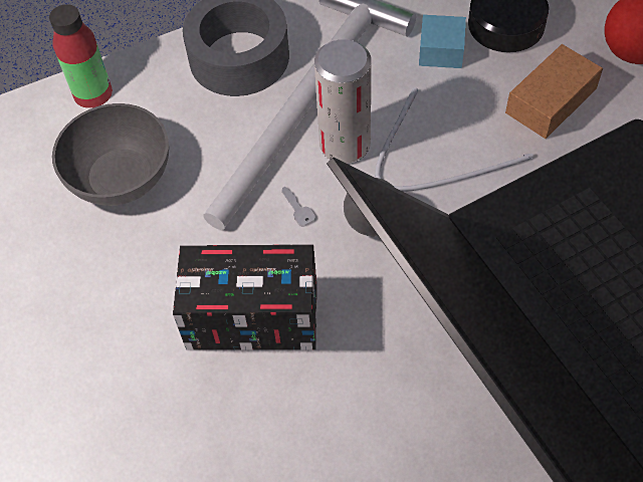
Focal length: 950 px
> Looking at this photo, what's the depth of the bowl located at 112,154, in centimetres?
99.6
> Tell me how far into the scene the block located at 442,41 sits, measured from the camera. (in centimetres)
102.6
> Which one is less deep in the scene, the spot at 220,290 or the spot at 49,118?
spot at 220,290
